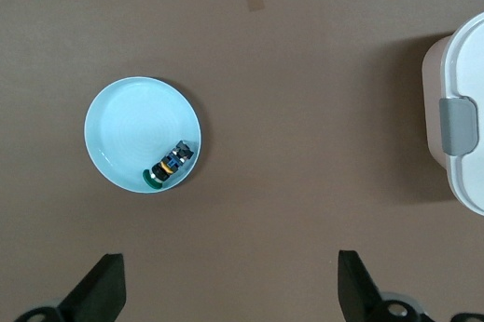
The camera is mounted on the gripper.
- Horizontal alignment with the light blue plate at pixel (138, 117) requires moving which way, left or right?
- Left.
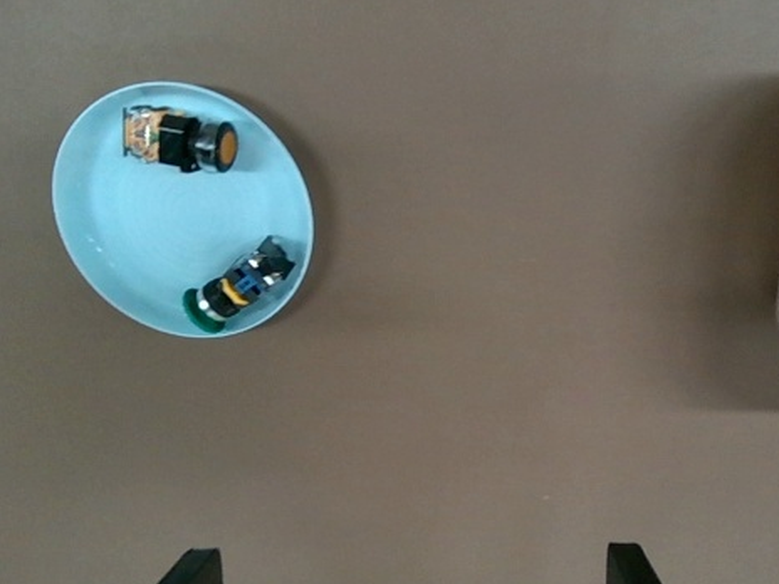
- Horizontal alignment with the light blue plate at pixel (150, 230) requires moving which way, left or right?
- Left.
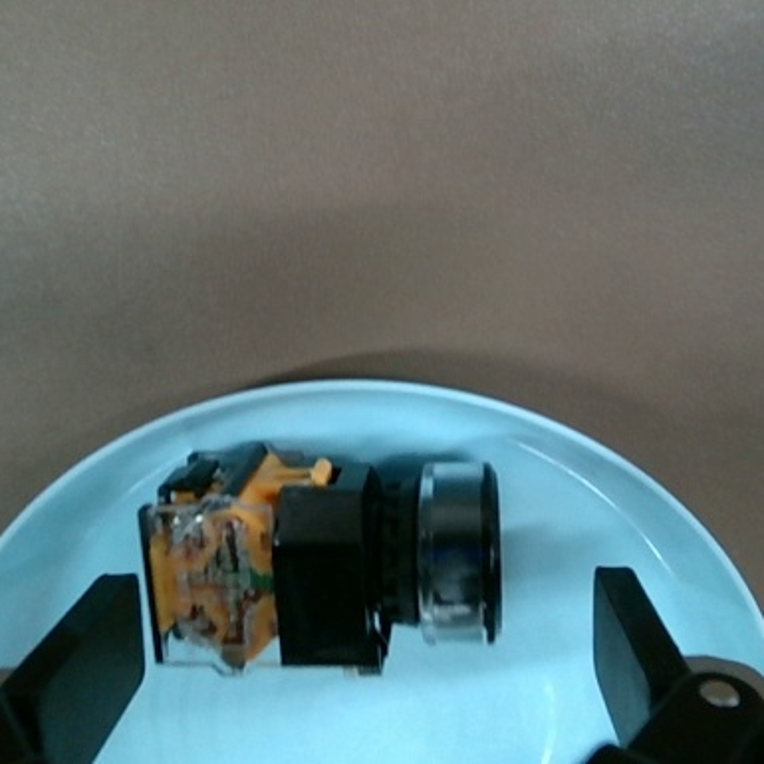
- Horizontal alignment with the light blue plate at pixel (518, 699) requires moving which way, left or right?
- Right.
